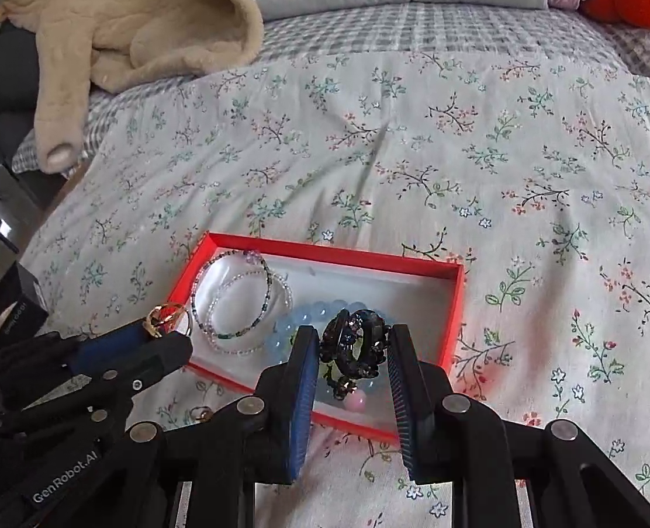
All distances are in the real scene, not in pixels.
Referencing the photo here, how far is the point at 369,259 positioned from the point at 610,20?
71.3cm

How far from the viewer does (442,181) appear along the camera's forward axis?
286mm

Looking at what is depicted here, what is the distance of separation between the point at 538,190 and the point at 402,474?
237 mm

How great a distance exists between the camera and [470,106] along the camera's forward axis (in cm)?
34.2

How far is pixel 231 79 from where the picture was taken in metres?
0.457

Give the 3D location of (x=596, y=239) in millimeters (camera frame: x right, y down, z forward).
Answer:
(200, -16, 210)

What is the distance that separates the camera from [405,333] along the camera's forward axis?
10.9cm

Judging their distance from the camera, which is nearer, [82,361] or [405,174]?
[82,361]

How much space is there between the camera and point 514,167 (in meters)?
0.287

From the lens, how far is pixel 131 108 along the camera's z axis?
0.576 m

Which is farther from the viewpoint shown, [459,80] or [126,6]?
[126,6]

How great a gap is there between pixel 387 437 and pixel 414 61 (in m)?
0.398

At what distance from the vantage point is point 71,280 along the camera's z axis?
35.9cm

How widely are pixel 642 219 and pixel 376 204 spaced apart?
0.229 m

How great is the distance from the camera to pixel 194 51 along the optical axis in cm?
50.8

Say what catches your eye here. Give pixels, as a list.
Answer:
- dark beaded bracelet (358,340)

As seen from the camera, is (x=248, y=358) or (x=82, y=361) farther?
(x=248, y=358)

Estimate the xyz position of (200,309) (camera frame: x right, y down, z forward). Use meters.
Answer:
(-0.088, 0.033, 0.241)
